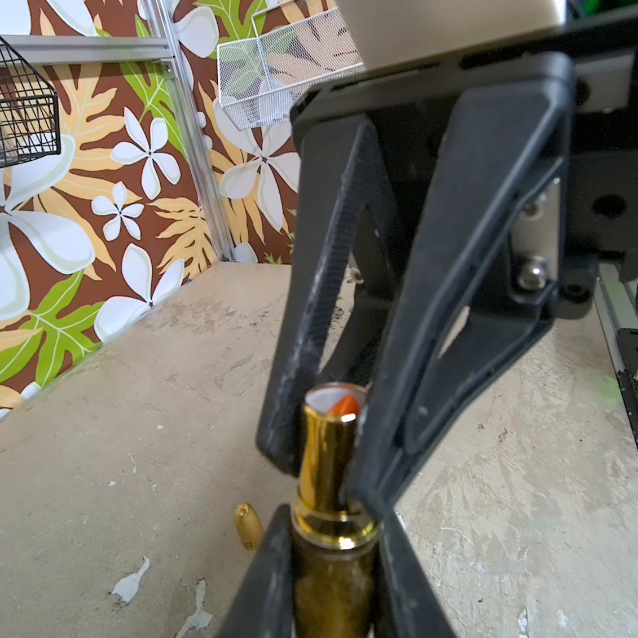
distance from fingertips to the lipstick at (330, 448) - 1.4 inches
